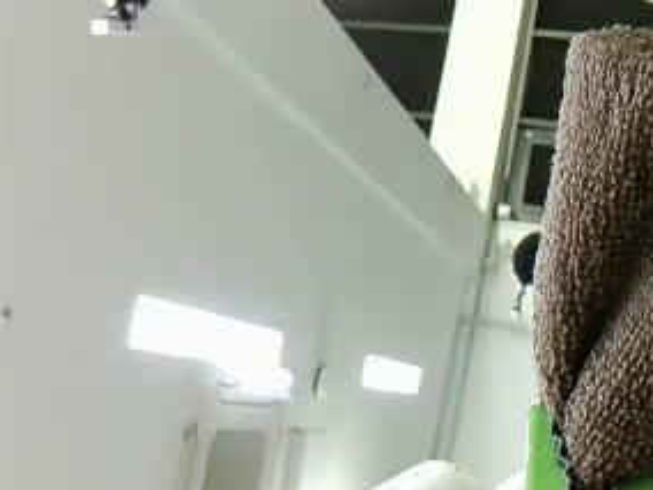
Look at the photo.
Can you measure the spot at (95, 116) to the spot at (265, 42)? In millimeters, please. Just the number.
1004

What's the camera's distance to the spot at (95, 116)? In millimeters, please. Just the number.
2391

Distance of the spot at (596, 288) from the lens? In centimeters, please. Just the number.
10.9

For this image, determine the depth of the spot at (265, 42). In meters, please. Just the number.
3.196

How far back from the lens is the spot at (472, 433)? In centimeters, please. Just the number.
553.7

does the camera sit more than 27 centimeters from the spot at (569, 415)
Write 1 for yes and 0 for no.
0

